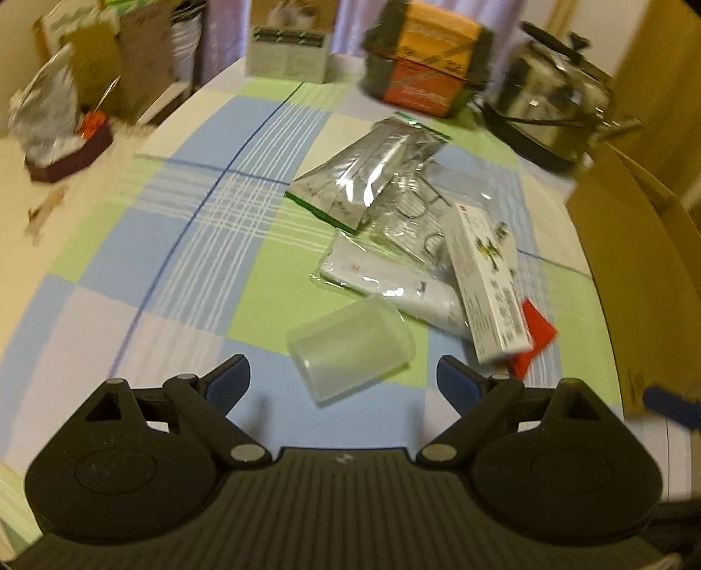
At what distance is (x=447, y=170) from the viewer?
1.269 feet

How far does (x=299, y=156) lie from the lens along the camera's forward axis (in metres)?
0.35

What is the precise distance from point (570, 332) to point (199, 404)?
0.34 metres

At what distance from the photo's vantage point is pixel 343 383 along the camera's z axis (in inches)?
7.97

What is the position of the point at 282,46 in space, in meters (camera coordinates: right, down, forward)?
(-0.095, -0.359, 0.401)

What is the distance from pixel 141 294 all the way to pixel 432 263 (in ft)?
0.82

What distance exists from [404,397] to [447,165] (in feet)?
1.01

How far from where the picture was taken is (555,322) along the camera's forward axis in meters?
0.28

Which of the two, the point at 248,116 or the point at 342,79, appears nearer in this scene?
the point at 248,116

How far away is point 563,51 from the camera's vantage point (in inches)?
11.62

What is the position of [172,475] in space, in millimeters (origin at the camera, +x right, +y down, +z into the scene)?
(-33, 37, 48)

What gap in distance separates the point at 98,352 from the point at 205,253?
0.12 m

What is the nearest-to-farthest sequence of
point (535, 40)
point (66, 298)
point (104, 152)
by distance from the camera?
1. point (66, 298)
2. point (535, 40)
3. point (104, 152)

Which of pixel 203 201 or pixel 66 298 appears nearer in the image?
pixel 66 298

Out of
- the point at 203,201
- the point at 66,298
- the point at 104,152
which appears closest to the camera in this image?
the point at 66,298

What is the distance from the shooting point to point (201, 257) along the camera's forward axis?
0.826 feet

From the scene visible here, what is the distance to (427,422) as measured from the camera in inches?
8.28

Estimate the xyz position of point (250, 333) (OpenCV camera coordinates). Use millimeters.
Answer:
(-67, 37, 225)

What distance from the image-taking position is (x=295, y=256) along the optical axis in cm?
27.1

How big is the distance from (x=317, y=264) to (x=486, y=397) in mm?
203

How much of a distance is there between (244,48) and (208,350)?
159.4cm

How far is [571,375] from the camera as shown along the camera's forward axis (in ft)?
0.82

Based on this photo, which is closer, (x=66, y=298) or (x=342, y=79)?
(x=66, y=298)
